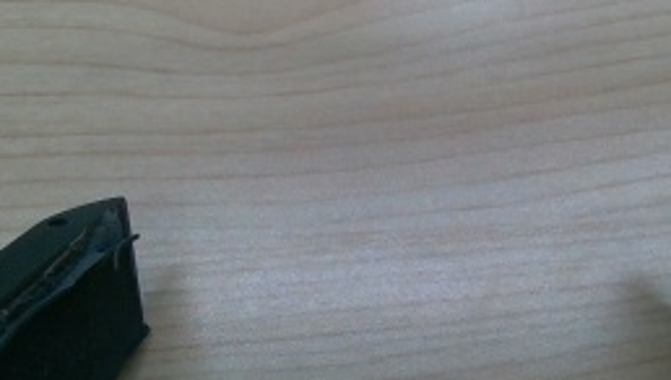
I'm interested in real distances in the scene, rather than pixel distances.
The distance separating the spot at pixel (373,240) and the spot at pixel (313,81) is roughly 4 cm.
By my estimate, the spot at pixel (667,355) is 9 cm from the camera.
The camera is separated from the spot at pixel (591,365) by 9 cm.
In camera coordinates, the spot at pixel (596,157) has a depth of 11 cm.
